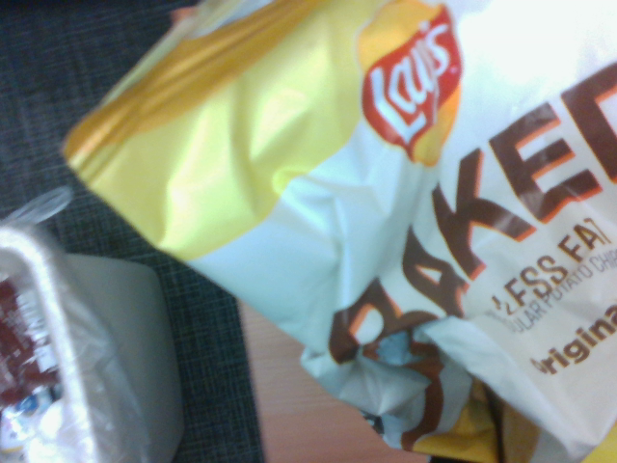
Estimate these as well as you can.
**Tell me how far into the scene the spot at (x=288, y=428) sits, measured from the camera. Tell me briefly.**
From where the picture was taken, the spot at (x=288, y=428) is about 347 mm away.

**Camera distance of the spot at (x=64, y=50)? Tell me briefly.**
The estimated depth of the spot at (x=64, y=50) from the camera is 1174 mm.

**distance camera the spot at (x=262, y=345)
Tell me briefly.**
Along the camera's viewing axis, the spot at (x=262, y=345) is 351 mm out.

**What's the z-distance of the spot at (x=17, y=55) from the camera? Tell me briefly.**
The spot at (x=17, y=55) appears at a camera distance of 1172 mm.

